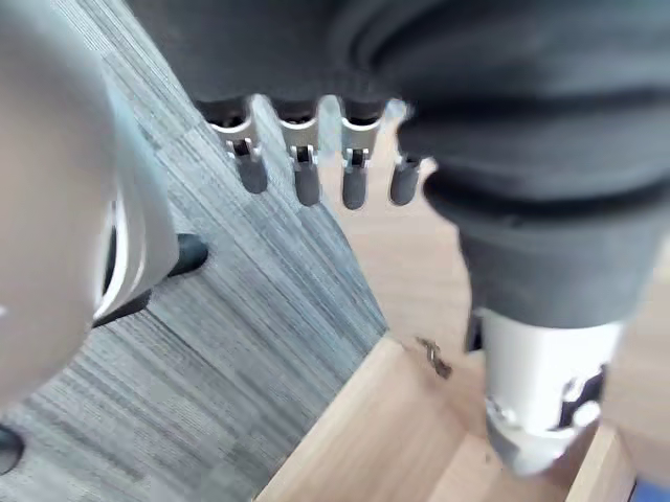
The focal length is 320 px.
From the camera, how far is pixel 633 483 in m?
0.394

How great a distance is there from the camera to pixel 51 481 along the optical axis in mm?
466

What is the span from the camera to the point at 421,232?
422 mm

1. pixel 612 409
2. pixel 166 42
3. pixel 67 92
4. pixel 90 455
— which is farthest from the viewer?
pixel 90 455

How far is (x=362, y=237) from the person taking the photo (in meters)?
0.545

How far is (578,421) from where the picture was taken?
0.091 metres

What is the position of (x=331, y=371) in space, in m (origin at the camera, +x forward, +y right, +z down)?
(0.702, -0.030, 0.249)

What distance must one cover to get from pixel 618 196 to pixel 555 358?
1.93 inches

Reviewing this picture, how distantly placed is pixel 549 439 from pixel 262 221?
581mm

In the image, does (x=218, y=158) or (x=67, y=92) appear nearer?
(x=67, y=92)

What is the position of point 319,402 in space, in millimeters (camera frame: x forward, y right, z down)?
(687, -54, 309)

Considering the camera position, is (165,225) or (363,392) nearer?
(165,225)

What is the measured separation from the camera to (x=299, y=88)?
6.9 centimetres

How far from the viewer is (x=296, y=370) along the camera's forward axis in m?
0.659

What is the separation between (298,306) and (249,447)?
28.2cm

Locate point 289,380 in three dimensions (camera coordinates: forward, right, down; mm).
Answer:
(651, -114, 248)

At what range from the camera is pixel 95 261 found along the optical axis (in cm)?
16.2

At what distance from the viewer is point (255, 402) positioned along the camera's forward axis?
61.5 centimetres

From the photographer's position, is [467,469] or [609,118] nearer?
[609,118]

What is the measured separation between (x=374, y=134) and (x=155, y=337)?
54.0cm

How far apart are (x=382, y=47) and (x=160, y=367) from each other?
613 mm

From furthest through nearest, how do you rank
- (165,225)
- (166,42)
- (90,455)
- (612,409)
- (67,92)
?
(90,455)
(612,409)
(165,225)
(67,92)
(166,42)

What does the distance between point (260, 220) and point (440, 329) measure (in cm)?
38.6
